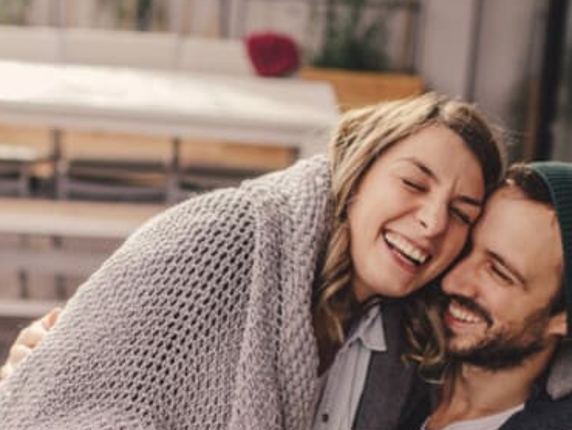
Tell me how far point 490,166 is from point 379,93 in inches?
217

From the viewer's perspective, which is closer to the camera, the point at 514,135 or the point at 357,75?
the point at 514,135

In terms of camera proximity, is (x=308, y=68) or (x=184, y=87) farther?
(x=308, y=68)

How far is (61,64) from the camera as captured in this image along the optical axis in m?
5.26

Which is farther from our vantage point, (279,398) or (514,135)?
(514,135)

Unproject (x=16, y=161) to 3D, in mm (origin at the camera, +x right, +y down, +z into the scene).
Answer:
(-1028, -202, 4447)

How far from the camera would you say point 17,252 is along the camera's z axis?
4174mm

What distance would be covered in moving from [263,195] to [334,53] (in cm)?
594

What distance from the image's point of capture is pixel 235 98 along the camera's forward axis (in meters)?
4.40

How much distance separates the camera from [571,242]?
4.38 ft

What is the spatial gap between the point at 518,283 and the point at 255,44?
386 centimetres

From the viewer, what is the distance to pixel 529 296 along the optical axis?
1.40 metres

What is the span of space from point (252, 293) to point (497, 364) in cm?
37

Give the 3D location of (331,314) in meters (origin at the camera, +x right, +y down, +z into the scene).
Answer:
(0.06, 0.12, 1.40)

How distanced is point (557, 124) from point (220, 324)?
12.3 ft

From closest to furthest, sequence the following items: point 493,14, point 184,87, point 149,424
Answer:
point 149,424
point 184,87
point 493,14

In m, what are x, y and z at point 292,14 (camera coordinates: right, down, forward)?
(0.05, -1.28, 7.45)

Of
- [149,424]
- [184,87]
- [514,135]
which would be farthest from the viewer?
[184,87]

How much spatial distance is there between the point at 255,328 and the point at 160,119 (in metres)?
2.78

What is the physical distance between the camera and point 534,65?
5325 millimetres

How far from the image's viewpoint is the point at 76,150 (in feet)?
21.0

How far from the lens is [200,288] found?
127 cm

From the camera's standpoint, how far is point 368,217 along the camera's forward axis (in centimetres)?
138
